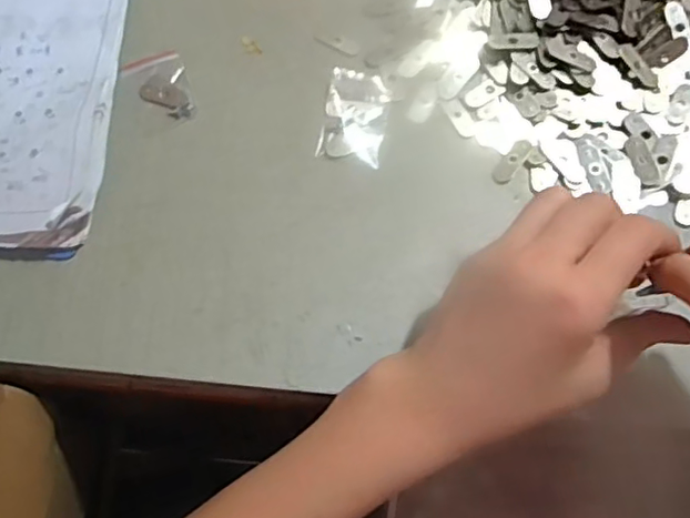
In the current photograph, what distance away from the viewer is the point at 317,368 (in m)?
0.344

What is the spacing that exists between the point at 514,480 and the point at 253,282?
0.781 feet

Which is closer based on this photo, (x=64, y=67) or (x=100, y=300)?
(x=100, y=300)

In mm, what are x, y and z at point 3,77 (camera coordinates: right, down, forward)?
(-209, -112, 382)

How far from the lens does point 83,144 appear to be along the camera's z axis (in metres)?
0.357

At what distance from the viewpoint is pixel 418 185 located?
0.396 metres

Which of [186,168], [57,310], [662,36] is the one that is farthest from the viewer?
[662,36]

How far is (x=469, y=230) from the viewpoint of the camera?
386 millimetres

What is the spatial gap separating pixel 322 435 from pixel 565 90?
0.256 m

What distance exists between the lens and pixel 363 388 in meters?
0.318

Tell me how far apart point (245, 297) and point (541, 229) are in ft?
0.525

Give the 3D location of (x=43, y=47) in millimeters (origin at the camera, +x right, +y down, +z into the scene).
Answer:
(-189, -133, 394)

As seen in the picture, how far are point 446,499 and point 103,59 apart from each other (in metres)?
0.368

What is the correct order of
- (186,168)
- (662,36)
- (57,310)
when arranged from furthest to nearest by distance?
1. (662,36)
2. (186,168)
3. (57,310)

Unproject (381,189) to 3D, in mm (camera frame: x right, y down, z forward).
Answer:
(21, -42, 394)

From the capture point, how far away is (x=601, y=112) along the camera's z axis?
16.23 inches

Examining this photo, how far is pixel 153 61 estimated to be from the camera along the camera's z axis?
408mm

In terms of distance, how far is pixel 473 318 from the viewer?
0.977 ft

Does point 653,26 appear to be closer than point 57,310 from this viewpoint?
No

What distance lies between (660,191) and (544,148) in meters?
0.070

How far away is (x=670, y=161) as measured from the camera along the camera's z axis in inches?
15.73

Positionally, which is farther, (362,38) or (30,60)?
(362,38)

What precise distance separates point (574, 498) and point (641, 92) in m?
0.268
